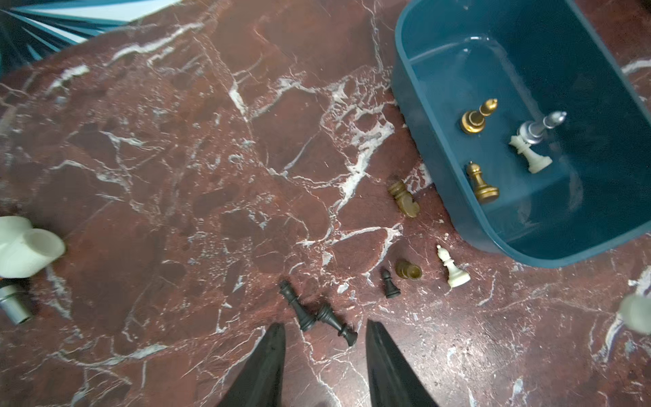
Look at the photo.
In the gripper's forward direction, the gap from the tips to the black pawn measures 4.0 inches.
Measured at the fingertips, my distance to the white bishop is 7.0 inches.
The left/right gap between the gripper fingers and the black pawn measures 2.5 inches to the right.
